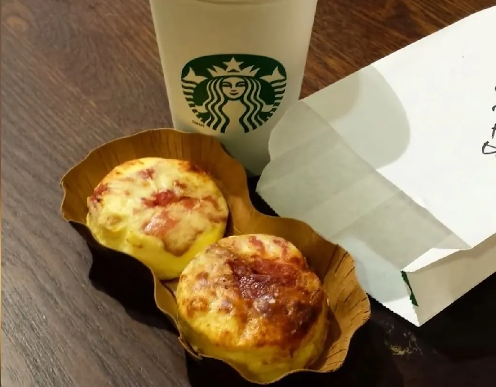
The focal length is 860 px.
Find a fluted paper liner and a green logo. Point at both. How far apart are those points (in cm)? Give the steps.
Fluted paper liner: pixel (239, 223), depth ≈ 40.2 cm
Green logo: pixel (233, 90), depth ≈ 39.3 cm
Gap across the image ≈ 6.1 cm
Depth gap = 40.2 - 39.3 = 0.9 cm
Straight-line distance = √(gap across the image² + depth gap²) = √(6.1² + 0.9²) = 6.2 cm
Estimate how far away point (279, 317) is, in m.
0.344
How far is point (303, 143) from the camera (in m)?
0.418
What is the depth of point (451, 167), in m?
0.397
